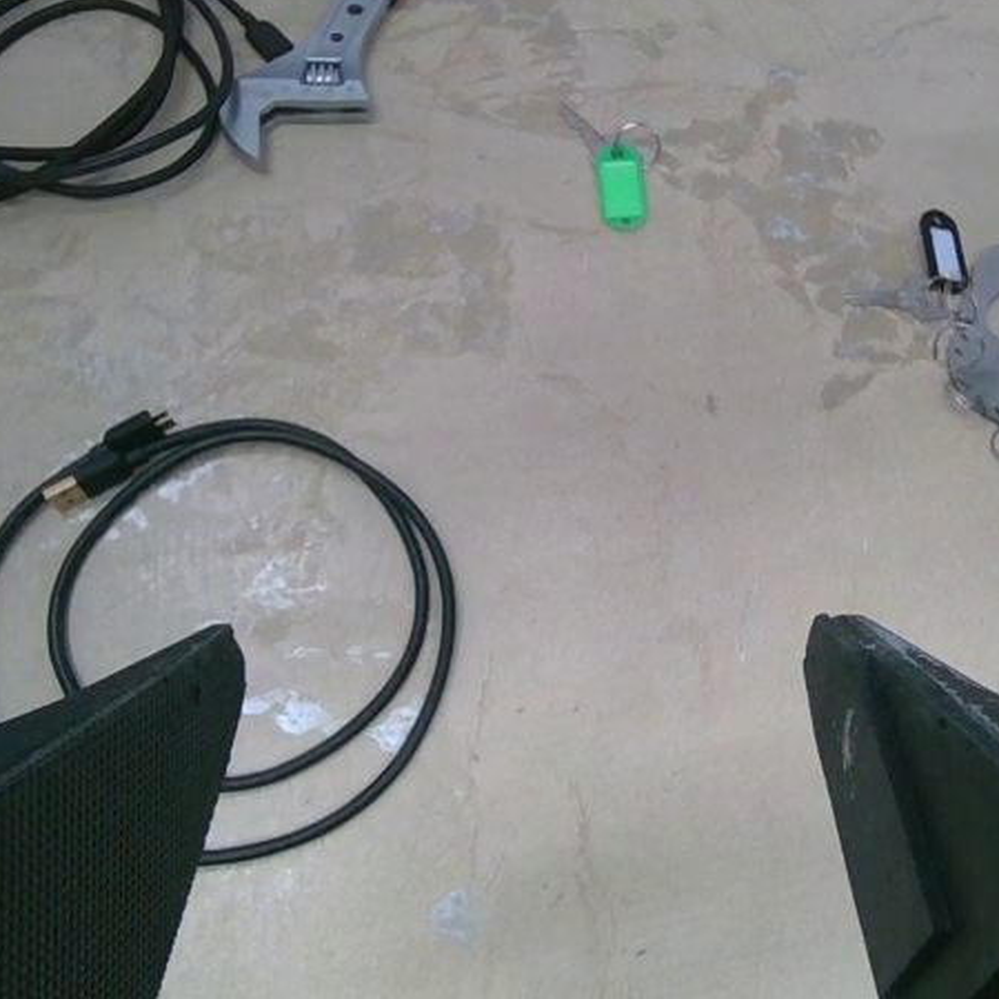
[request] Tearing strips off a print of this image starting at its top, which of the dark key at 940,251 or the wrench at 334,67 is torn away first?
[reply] the wrench
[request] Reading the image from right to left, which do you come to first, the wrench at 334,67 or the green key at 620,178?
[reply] the green key
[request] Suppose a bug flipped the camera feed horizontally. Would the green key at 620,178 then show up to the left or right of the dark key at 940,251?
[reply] right
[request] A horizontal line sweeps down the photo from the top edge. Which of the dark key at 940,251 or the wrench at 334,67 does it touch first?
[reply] the wrench
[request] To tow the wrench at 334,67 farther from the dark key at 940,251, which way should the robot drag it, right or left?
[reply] left
